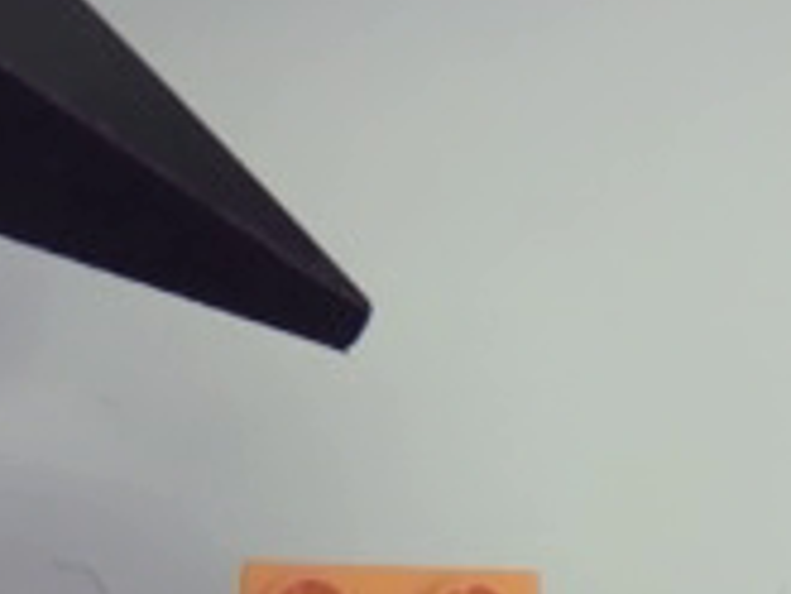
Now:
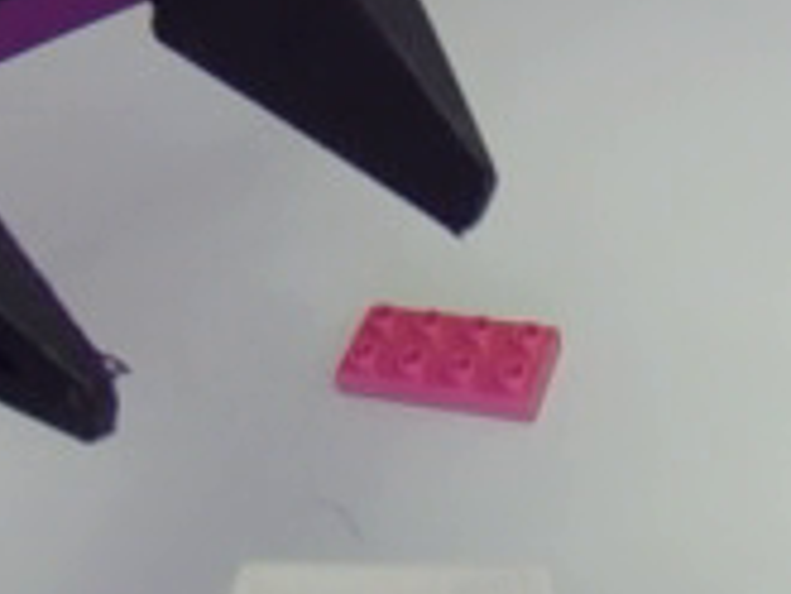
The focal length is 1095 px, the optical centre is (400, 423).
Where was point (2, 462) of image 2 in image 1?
out of view
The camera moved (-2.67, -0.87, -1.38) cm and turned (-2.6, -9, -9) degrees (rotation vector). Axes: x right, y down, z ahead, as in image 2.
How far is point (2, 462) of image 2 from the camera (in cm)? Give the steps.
Match in image 1: out of view, so can't triangulate
Depth by eye ≈ 35.5 cm
